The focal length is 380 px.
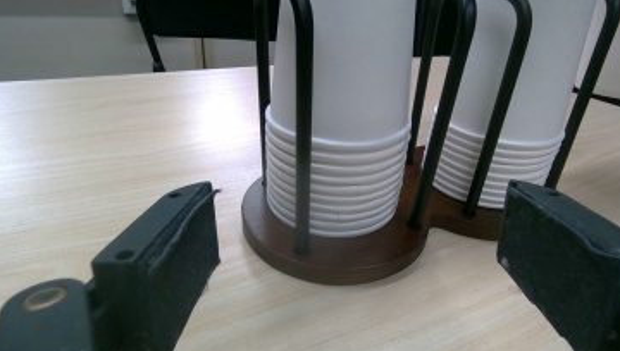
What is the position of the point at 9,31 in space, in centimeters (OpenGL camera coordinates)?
(-97.3, 46.6, -124.1)

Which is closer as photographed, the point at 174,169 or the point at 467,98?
the point at 467,98

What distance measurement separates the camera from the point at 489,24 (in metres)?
0.187

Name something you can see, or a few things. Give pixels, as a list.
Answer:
- black wire holder (302, 117)

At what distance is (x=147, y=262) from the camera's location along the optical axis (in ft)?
0.213

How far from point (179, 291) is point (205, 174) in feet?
0.648

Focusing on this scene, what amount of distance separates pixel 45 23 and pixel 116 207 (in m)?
1.393

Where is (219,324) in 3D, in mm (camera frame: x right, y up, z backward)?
(-38, -63, -159)

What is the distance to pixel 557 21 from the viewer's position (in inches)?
6.81

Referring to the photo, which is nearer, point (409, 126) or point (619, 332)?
point (619, 332)

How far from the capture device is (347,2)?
0.473 feet

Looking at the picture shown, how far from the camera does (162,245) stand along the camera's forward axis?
0.232ft

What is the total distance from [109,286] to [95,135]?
11.45 inches

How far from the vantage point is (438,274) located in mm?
188

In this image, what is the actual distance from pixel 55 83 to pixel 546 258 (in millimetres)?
491

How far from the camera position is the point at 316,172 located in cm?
17.4

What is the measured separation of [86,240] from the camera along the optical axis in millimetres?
202

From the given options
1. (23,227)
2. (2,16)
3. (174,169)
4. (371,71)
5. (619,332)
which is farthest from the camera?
(2,16)
